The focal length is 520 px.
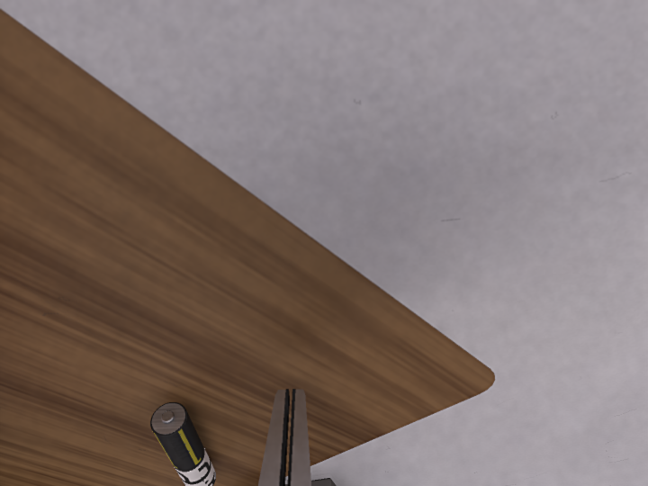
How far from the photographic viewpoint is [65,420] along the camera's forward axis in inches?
6.21

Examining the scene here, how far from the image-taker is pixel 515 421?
167mm

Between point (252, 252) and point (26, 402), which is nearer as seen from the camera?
point (252, 252)

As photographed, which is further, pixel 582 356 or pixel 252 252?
pixel 582 356

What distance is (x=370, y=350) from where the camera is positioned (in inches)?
5.35

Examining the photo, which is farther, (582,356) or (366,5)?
(582,356)

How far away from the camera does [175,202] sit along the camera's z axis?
0.099 metres

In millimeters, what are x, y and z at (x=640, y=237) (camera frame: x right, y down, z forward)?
(67, -1, 110)

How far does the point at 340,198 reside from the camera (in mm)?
100

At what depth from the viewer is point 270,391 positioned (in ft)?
0.488

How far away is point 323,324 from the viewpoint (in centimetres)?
12.7

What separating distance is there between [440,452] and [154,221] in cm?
13.4

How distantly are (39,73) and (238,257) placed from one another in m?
0.049

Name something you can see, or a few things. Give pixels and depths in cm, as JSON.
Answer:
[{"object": "battery", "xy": [183, 445], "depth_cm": 15.0}]

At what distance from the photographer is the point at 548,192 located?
100 millimetres

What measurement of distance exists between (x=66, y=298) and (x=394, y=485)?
0.477 feet

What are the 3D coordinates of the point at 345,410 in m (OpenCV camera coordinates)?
(0.006, 0.051, 0.158)

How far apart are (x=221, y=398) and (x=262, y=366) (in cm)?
2.1
